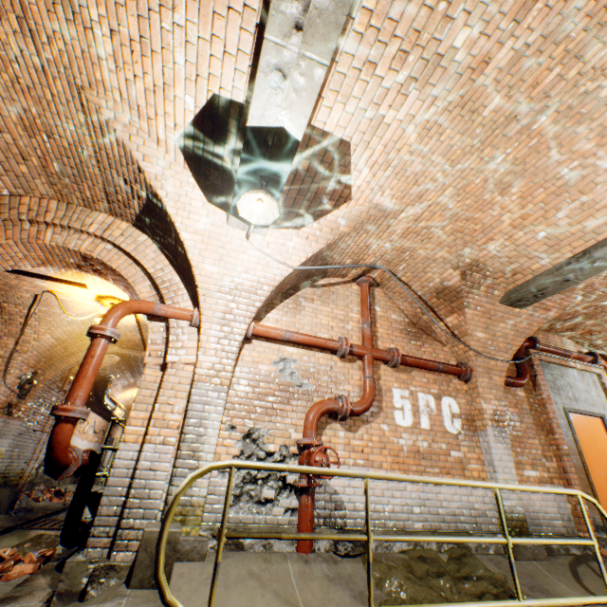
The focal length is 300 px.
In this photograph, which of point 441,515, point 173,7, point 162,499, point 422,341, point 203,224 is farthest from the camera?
point 422,341

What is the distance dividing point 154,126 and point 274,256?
2.16m

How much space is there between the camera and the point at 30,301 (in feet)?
24.1

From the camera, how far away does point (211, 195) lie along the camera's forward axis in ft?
13.5

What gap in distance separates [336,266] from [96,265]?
3.86 m

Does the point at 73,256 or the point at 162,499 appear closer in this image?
the point at 162,499

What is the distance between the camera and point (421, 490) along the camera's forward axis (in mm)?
4660

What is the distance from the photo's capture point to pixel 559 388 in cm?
664

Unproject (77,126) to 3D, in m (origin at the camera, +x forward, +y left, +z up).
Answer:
(3.69, 2.75, 2.15)

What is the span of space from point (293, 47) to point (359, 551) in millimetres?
5524

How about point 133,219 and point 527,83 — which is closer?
point 527,83

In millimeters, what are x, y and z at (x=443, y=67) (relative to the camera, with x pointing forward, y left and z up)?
(2852, -1314, 2214)

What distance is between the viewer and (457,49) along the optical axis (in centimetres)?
273

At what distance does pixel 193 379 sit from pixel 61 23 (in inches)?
154

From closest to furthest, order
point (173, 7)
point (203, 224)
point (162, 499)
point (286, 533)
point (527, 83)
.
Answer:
point (286, 533)
point (173, 7)
point (527, 83)
point (162, 499)
point (203, 224)

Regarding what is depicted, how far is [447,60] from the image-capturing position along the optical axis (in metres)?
2.80

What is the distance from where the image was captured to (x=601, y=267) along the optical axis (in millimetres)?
4590

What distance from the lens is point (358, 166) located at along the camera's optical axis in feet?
12.3

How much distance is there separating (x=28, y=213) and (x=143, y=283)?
1843 mm

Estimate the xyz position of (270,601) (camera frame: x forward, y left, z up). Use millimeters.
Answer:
(2918, 315, -2868)

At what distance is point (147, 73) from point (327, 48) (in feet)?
6.16

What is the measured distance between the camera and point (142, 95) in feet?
10.7
